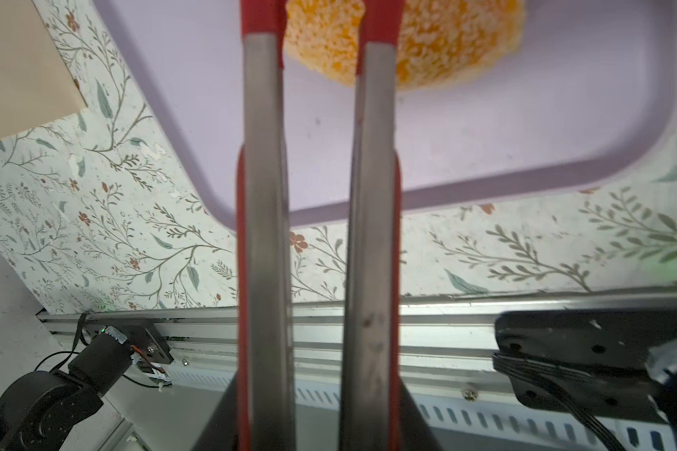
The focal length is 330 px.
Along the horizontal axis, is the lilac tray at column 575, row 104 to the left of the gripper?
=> no
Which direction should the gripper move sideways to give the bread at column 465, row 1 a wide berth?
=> left
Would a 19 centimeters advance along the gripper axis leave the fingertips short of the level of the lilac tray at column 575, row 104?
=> no
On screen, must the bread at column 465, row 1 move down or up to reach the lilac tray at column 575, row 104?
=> down
